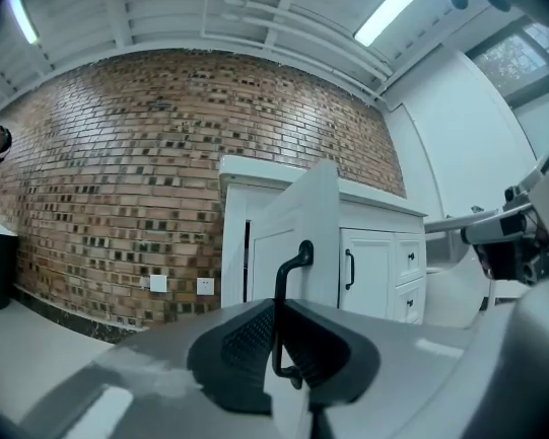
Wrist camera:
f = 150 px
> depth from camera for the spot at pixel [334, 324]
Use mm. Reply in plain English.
65 millimeters or so.
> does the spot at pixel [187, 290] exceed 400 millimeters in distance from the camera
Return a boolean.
true
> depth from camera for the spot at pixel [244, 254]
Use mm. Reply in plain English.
Around 344 millimeters.
